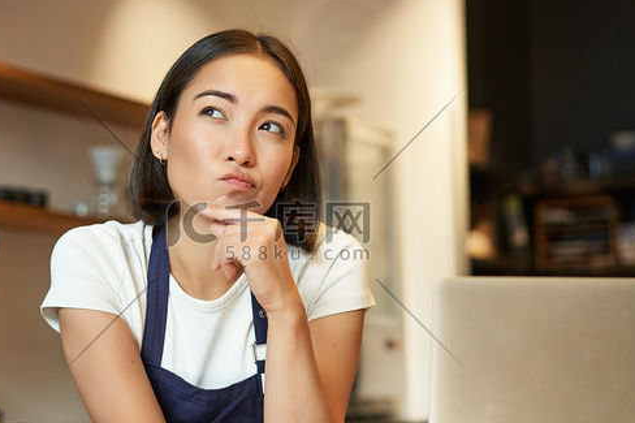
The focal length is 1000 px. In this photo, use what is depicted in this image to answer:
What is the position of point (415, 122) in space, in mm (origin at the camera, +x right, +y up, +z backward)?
(398, 359, -4091)

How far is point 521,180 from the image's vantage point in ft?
17.6

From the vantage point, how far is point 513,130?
5.51 m

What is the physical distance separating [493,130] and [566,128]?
0.54 metres

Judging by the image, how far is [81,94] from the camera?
316 centimetres

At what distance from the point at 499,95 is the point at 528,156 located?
1.51 ft

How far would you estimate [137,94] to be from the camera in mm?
3547

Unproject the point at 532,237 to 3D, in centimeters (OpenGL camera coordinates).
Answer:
(117, -14, -550)

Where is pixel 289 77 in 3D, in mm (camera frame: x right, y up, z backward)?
(-43, 205, -1531)

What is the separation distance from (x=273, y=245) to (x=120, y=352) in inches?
10.2

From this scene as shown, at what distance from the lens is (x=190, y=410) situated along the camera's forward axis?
4.69 ft

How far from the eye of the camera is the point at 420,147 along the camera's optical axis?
13.4 ft

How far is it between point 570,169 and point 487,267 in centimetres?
93

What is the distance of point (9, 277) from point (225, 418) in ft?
6.22

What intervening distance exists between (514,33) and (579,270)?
4.57ft

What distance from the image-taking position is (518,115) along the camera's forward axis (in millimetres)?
5567

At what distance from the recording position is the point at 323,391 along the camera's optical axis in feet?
4.40

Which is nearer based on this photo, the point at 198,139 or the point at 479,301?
the point at 479,301

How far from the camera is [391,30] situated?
13.8 feet

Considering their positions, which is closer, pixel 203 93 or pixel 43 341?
pixel 203 93

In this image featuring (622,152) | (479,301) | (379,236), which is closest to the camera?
(479,301)

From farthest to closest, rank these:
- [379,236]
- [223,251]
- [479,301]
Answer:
[379,236] → [223,251] → [479,301]

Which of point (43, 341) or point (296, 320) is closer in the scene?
point (296, 320)
